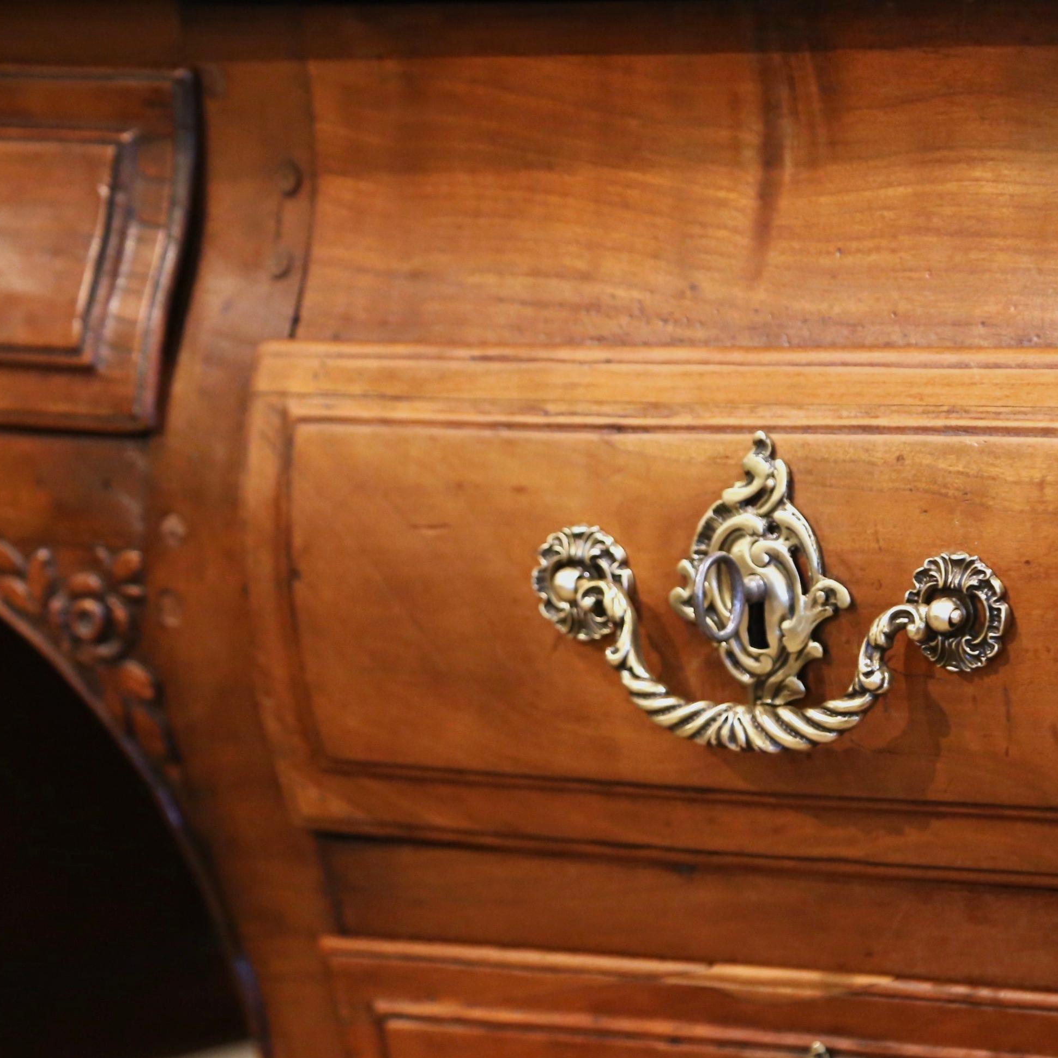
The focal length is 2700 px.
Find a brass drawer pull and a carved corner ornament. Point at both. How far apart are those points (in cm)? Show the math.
Brass drawer pull: pixel (765, 616), depth: about 71.9 cm
Carved corner ornament: pixel (91, 630), depth: about 81.3 cm
Offset across the image: about 20.3 cm
Depth offset = 81.3 - 71.9 = 9.4 cm
Straight-line distance = sqrt(offset across the image^2 + depth offset^2) = sqrt(20.3^2 + 9.4^2) = 22.4 cm
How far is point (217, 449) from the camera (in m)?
0.787
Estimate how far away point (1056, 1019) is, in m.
0.739
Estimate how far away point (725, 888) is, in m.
0.764
